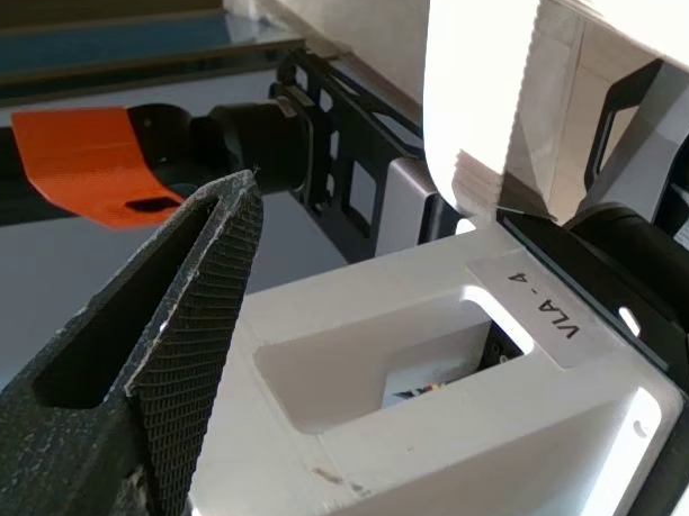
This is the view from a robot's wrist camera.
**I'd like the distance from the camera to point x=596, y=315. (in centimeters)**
43.3 cm

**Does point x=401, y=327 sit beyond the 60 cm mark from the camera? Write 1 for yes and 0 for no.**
0

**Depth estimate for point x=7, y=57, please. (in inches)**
76.7 in

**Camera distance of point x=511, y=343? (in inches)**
17.7 in

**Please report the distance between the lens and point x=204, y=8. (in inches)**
90.7 in

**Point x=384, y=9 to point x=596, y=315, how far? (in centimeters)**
143.1 cm

